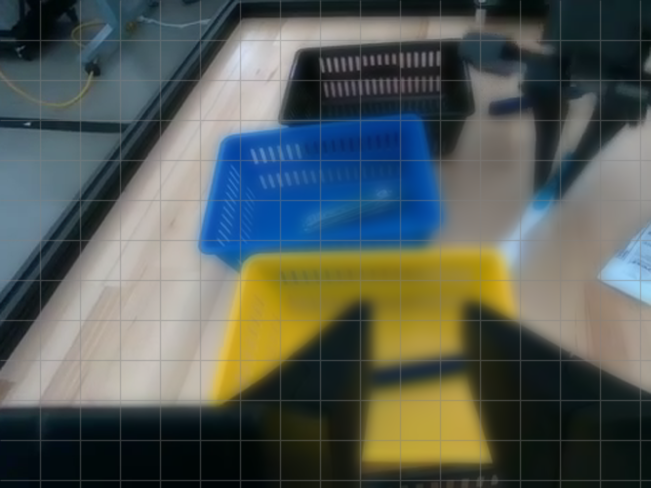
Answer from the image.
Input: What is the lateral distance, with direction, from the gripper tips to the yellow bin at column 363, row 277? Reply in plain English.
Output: Something like 2.0 cm left.
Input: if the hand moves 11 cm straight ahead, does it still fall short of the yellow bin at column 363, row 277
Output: yep
